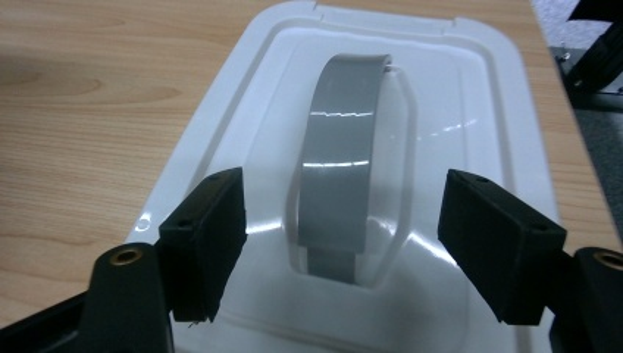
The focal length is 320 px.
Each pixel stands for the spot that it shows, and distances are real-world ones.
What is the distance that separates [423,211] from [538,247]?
80mm

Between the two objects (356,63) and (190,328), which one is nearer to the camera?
(190,328)

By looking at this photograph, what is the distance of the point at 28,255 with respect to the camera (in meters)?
0.136

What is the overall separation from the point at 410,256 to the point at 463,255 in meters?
0.049

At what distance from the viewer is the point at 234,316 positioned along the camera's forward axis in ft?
0.401

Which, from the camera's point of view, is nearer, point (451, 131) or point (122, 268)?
point (122, 268)

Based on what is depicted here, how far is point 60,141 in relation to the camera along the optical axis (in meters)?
0.169

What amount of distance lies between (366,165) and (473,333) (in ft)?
0.243

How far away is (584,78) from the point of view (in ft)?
3.526

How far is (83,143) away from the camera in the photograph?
0.553ft

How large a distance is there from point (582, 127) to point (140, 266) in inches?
50.65

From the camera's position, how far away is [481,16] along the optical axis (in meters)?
0.226

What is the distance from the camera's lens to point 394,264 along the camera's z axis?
132mm

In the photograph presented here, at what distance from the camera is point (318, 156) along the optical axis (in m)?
0.117

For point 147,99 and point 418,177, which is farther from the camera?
point 147,99

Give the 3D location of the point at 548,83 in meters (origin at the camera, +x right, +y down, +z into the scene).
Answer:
(0.142, -0.056, 0.189)

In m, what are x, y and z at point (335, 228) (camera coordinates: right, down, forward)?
(0.009, 0.019, 0.115)

